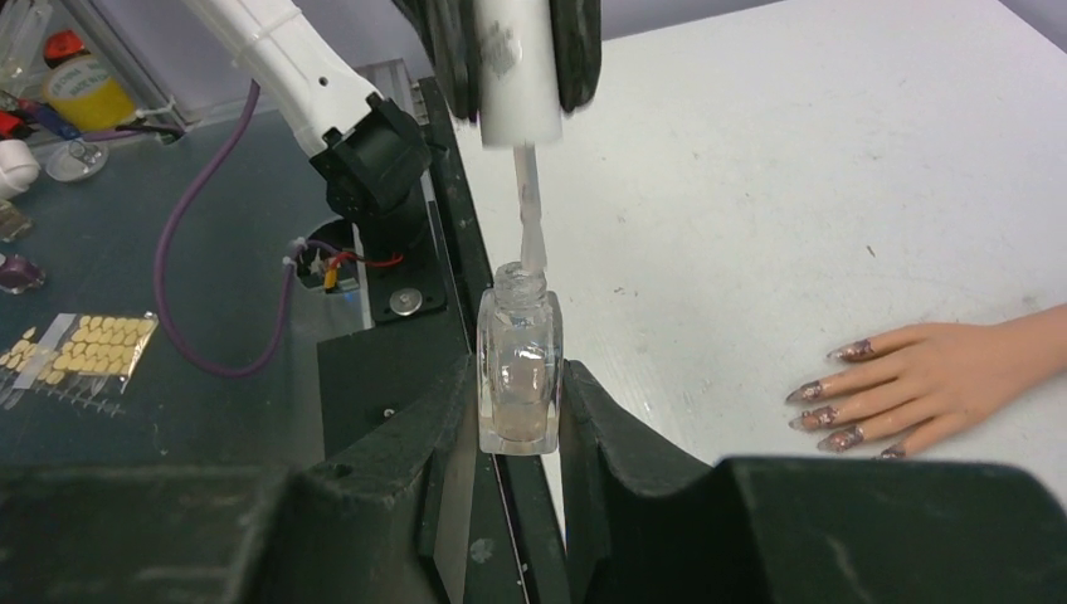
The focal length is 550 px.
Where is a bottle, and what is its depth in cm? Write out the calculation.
Pixel: (520, 320)
Edge pixels: (520, 267), (520, 454)
Size in the image = 454 - 267 = 187 px
Physical size ~ 4.4 cm
Distance from the camera = focal length * physical size / size in the image = 550 * 4.4 / 187 = 12.9 cm
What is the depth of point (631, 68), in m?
0.669
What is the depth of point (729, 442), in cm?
42.4
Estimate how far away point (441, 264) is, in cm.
53.1
